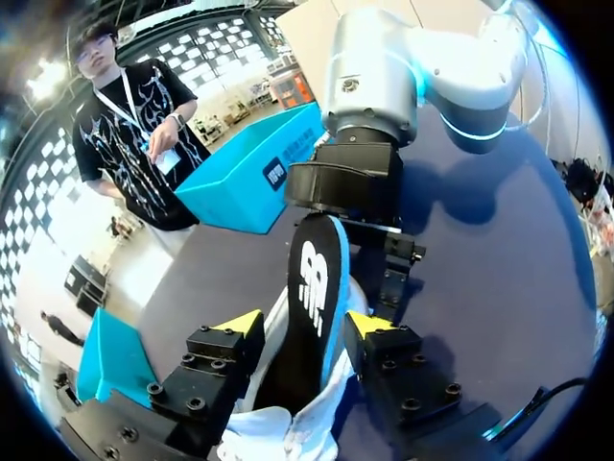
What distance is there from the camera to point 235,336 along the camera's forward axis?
0.252ft

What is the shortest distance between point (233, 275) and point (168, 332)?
21.9cm

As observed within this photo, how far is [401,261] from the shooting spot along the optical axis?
0.484 ft

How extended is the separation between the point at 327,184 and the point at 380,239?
7.5cm

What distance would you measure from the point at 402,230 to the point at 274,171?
267 mm

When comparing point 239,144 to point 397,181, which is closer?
point 397,181

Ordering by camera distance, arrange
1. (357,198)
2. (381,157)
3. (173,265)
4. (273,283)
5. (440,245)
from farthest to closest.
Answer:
(173,265)
(273,283)
(440,245)
(381,157)
(357,198)

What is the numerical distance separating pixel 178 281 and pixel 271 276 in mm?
296

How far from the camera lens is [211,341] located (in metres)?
0.070

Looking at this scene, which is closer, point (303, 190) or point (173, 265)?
point (303, 190)

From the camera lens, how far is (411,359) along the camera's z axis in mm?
61

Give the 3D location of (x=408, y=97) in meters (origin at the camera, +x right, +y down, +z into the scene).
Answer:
(0.090, -0.121, 0.131)

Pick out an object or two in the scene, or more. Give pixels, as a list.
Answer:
- black insole (315,279)
- shoe (289,427)

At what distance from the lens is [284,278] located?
310 mm

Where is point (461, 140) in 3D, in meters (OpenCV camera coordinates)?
(0.195, -0.118, 0.176)

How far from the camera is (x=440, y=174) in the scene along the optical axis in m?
0.305

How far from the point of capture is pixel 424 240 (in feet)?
0.806

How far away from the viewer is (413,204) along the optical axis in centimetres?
29.4
